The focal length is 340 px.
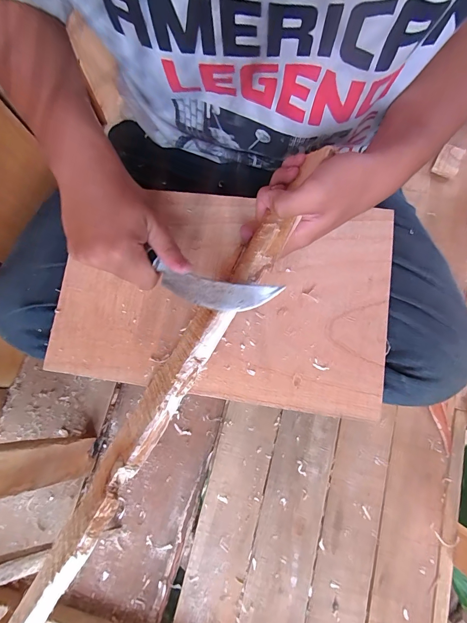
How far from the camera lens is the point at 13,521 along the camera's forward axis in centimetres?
51.3

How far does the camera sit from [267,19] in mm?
248

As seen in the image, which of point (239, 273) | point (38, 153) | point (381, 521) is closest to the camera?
point (239, 273)

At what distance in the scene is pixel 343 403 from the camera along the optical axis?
317 mm

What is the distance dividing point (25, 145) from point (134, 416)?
0.385 m

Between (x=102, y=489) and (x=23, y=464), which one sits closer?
(x=102, y=489)

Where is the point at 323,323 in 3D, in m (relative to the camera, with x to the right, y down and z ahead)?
(0.086, 0.011, 0.333)

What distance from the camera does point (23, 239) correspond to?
394mm

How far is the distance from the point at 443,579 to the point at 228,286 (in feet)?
1.809

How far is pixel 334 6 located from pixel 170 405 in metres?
0.317

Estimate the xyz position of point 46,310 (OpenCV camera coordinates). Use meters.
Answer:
(-0.204, -0.001, 0.376)

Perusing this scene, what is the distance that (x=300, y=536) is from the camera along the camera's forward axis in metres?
0.513

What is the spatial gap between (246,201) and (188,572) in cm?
52.0

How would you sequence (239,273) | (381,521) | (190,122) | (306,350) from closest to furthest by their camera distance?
(239,273) < (306,350) < (190,122) < (381,521)

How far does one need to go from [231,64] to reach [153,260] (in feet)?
0.584

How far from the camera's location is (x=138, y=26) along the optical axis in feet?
0.878

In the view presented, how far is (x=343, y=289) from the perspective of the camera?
0.337 metres

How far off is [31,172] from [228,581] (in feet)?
2.096

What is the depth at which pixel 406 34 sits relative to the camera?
9.39 inches

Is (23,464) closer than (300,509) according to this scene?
Yes

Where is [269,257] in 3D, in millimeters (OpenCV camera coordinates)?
(30, -45, 288)

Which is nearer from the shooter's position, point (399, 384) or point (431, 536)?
point (399, 384)

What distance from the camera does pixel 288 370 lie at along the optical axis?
1.073 feet
